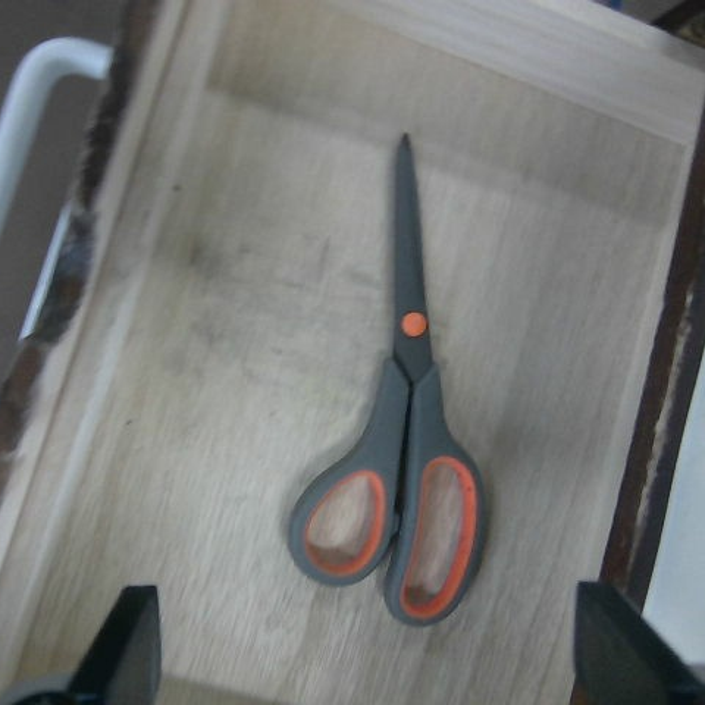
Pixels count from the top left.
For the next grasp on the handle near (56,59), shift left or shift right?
left
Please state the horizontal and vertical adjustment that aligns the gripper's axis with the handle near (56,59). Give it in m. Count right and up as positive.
(-0.099, 0.150)
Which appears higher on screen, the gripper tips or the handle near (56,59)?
the handle near (56,59)
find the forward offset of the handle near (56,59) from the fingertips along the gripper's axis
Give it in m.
0.087
